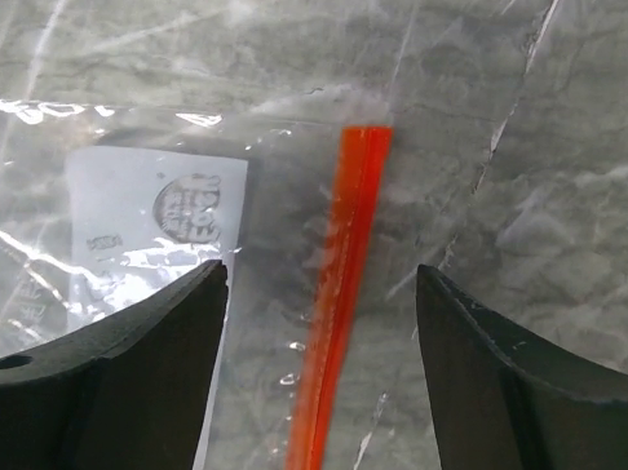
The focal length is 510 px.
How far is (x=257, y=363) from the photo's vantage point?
182 millimetres

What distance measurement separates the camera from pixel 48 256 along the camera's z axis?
16.8cm

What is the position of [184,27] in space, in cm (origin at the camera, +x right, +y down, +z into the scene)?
(-3.6, -5.7, 13.8)

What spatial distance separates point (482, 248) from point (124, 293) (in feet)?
0.39

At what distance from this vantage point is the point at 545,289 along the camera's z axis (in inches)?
6.56

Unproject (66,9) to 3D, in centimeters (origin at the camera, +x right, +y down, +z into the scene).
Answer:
(-6.7, -6.1, 13.7)

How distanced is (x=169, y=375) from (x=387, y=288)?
84mm

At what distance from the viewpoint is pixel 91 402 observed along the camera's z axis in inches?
2.89

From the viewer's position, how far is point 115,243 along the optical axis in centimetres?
16.5

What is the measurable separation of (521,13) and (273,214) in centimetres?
9.2

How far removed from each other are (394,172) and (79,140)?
0.09 metres

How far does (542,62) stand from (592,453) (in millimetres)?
119

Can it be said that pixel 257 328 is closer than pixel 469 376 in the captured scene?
No

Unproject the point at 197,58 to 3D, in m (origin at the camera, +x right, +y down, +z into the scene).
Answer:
(-0.033, -0.049, 0.141)

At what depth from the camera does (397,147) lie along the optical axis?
5.88 inches

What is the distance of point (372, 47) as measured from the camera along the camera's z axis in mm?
138

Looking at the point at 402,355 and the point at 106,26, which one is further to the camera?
the point at 402,355

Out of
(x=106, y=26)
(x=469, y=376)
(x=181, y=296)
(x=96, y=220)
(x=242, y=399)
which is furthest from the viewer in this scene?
(x=242, y=399)

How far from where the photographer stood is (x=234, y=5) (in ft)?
0.44

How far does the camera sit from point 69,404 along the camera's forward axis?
6.8 centimetres

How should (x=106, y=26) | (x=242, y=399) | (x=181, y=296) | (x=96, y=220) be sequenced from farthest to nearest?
1. (x=242, y=399)
2. (x=96, y=220)
3. (x=106, y=26)
4. (x=181, y=296)

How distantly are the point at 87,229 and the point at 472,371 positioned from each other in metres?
0.13
